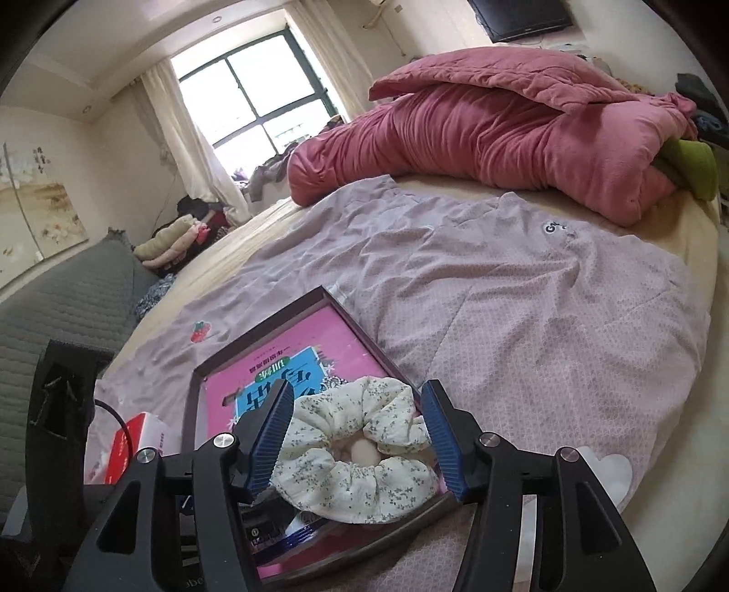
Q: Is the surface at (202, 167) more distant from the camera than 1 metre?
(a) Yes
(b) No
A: (a)
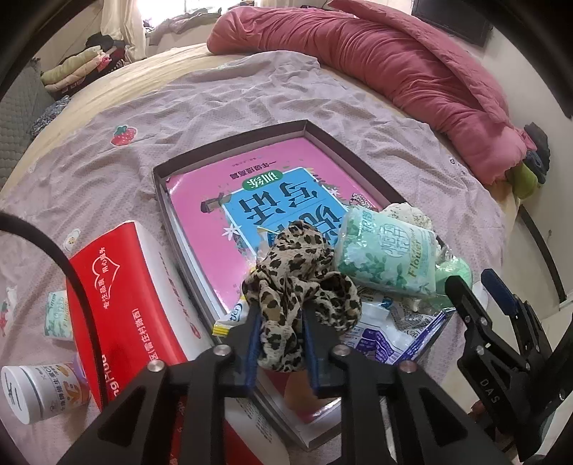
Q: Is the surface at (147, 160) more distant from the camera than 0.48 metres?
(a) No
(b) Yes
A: (a)
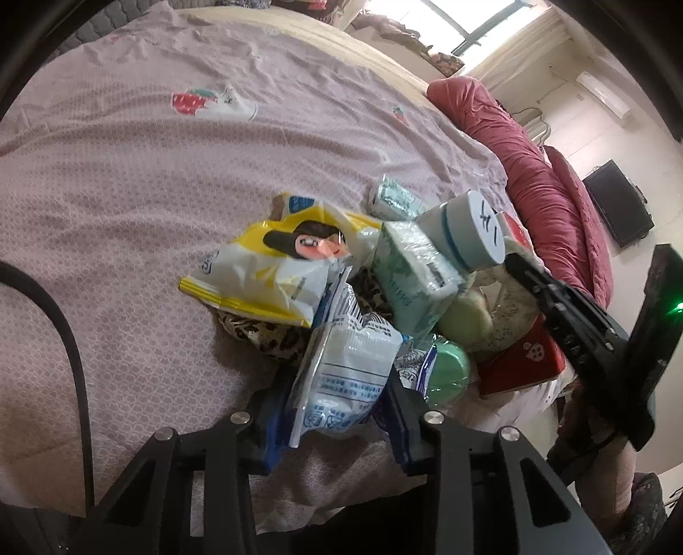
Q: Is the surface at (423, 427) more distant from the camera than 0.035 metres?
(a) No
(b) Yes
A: (b)
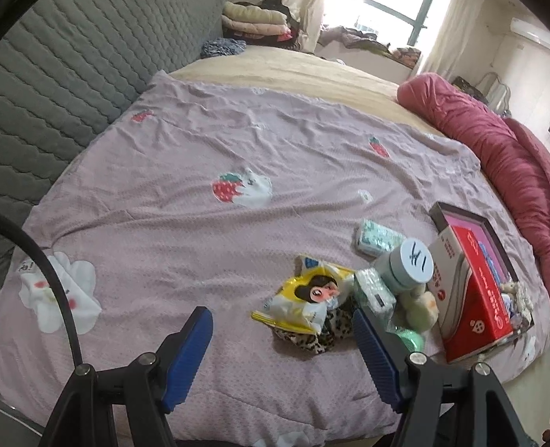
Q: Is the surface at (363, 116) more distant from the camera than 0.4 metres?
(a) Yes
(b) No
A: (a)
